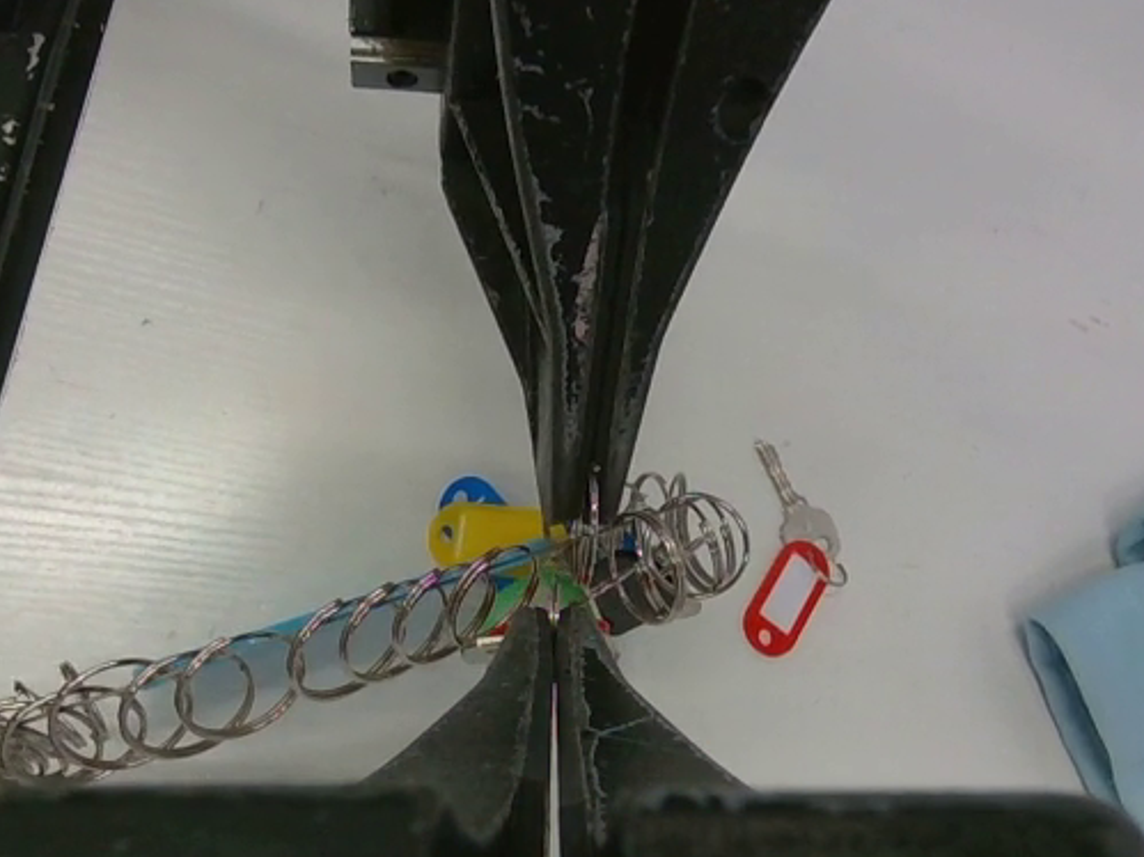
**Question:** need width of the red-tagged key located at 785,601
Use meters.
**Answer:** 0.023

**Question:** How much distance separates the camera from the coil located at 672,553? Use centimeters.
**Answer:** 17.8

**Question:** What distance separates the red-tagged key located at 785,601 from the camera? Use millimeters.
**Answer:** 330

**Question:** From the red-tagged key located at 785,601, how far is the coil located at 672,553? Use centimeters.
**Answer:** 16.4

